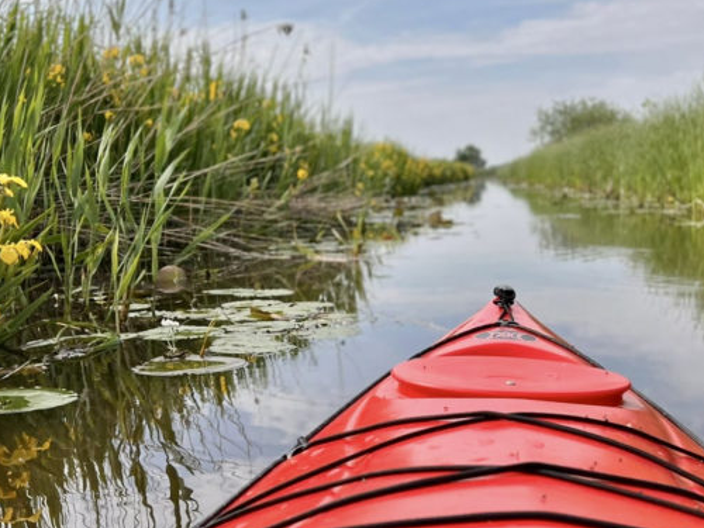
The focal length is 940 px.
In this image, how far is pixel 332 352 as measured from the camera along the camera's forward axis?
3.65 m

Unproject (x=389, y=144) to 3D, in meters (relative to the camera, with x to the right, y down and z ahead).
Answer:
(0.71, -2.22, 17.49)

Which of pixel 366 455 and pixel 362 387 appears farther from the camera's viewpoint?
pixel 362 387

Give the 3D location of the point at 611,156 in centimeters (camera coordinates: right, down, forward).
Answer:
(510, -210, 1813)

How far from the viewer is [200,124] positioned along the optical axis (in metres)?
5.99

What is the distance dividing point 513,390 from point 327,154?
8356 mm

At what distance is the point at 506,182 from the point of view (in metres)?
42.6

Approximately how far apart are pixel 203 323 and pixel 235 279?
173cm

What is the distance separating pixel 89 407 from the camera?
2.88m

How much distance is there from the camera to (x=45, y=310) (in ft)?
14.1

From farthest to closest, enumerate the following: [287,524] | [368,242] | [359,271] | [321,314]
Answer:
[368,242] → [359,271] → [321,314] → [287,524]

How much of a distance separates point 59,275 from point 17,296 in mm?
282

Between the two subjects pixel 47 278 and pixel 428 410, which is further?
pixel 47 278

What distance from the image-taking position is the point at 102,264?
5048mm

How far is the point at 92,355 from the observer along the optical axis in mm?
3533

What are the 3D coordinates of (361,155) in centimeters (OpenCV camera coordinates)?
(12, -128, 1121)

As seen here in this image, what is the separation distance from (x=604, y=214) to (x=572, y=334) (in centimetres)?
941

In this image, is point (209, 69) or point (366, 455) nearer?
point (366, 455)

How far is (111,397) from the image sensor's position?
2.98 metres

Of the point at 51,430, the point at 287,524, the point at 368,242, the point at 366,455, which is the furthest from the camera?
the point at 368,242

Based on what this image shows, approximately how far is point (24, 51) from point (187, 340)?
5.59ft

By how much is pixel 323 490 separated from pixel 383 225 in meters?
8.43

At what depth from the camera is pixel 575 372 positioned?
1.64m
